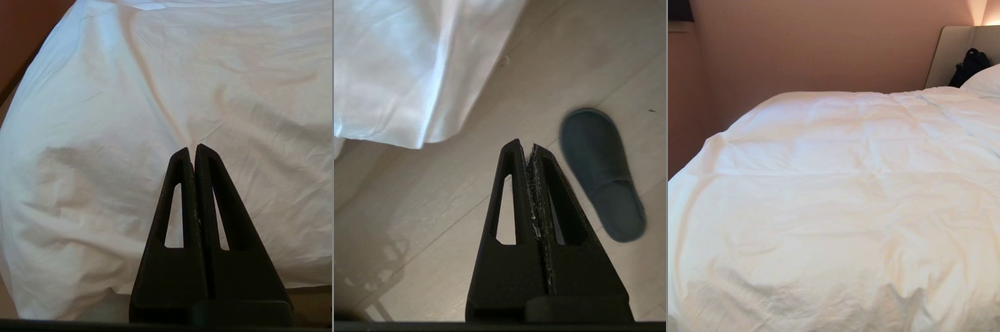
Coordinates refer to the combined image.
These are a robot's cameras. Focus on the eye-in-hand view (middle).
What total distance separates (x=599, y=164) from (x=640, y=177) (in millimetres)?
108

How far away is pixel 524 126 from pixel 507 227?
0.702ft

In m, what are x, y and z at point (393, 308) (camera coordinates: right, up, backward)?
(-0.259, -0.346, -0.721)

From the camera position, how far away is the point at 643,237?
610 millimetres

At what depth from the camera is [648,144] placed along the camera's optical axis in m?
0.587

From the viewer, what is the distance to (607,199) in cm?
57.6

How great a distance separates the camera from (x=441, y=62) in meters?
0.136

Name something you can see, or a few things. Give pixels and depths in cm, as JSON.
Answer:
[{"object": "grey slipper", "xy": [602, 172], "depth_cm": 55.8}]

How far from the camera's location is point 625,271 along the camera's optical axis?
620mm

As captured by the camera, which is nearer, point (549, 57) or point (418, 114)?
point (418, 114)

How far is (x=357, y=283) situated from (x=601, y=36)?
0.785 meters

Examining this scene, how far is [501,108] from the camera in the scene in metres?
0.620

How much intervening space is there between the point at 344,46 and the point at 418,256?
63.5 centimetres

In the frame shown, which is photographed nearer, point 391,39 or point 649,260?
point 391,39

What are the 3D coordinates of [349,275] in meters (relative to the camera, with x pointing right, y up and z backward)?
(-0.368, -0.269, -0.730)

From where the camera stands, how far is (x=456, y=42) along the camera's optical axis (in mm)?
134

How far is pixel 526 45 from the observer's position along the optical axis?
0.597 m

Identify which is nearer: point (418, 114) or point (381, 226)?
point (418, 114)
